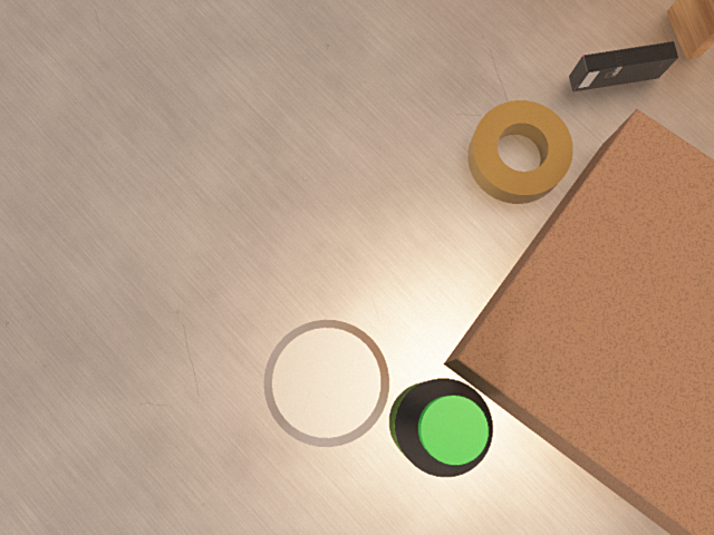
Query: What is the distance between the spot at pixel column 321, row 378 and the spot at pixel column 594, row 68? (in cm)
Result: 27.3
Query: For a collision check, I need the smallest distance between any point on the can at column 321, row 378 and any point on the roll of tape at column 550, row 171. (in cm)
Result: 13.0
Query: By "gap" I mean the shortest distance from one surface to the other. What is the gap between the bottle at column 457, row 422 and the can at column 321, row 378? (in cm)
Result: 0.9
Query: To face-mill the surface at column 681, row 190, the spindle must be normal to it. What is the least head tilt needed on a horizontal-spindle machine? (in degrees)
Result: 90
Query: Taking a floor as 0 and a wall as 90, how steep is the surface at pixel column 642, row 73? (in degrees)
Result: 90
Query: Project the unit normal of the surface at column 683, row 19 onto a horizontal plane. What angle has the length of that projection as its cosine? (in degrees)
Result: 0
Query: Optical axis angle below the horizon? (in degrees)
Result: 79
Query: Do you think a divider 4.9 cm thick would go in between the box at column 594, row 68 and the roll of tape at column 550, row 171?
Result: No
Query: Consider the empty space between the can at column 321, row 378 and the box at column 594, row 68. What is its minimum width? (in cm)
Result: 22.2
